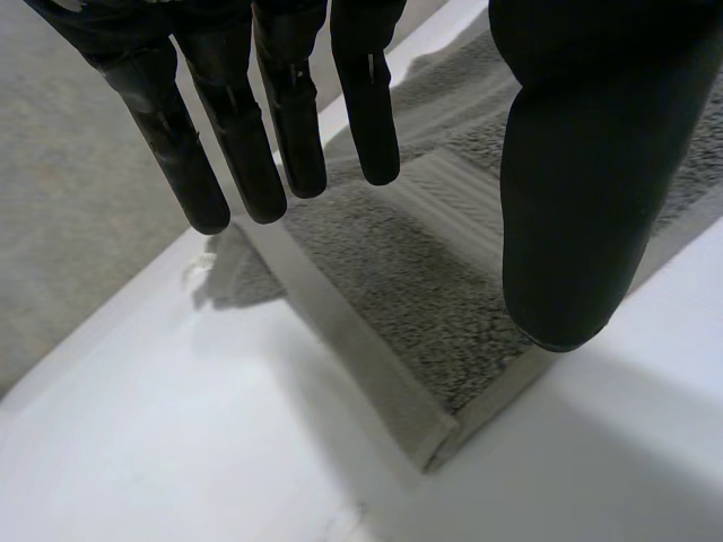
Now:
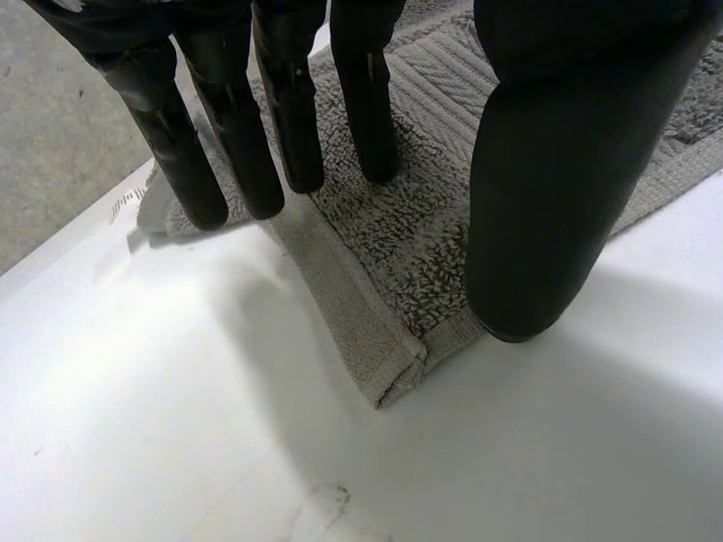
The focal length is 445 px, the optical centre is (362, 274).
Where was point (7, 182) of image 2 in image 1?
[89, 242]
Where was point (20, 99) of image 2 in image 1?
[100, 173]
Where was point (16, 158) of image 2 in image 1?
[96, 222]
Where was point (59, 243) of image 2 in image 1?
[131, 293]
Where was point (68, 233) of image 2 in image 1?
[138, 284]
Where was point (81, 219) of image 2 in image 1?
[149, 271]
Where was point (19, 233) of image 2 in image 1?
[98, 285]
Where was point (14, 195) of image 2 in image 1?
[94, 253]
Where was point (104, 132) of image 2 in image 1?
[166, 194]
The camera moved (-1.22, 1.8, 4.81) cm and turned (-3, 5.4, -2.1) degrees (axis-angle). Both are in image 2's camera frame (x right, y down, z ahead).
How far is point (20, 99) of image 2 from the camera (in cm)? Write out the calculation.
In image 1: (100, 173)
Lens distortion: small
Without the rotation = (100, 173) rotated by (3, -5.4, 2.1) degrees = (40, 130)
Parallax in y = 130 - 99 = 31 px
Pixels from centre = 130 - 274 = -144 px
Depth = (focal length × move down - pixels from centre × move ahead) / parallax = (445 × 1.8 - (-144) × 4.81) / 31 = (801 - (-692.64)) / 31 = 1493.64 / 31 = 48.2 cm
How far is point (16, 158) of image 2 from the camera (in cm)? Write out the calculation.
In image 1: (96, 222)
Lens distortion: small
Without the rotation = (96, 222) rotated by (3, -5.4, 2.1) degrees = (36, 183)
Parallax in y = 183 - 158 = 25 px
Pixels from centre = 183 - 274 = -91 px
Depth = (focal length × move down - pixels from centre × move ahead) / parallax = (445 × 1.8 - (-91) × 4.81) / 25 = (801 - (-437.71)) / 25 = 1238.71 / 25 = 49.5 cm
